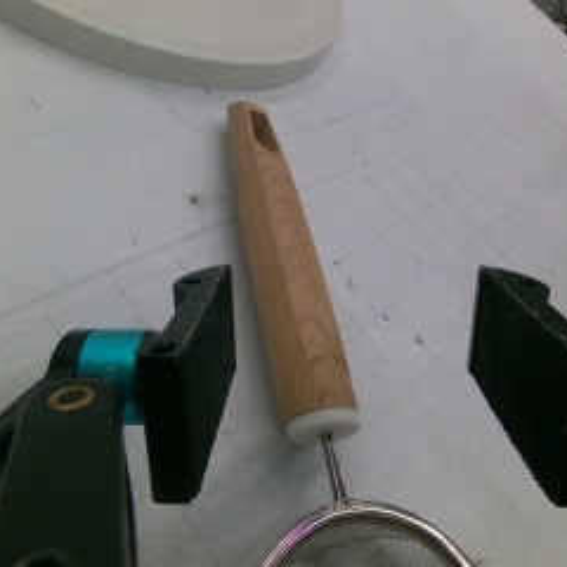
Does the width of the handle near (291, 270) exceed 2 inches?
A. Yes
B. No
B
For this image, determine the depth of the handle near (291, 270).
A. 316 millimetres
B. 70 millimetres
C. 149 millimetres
C
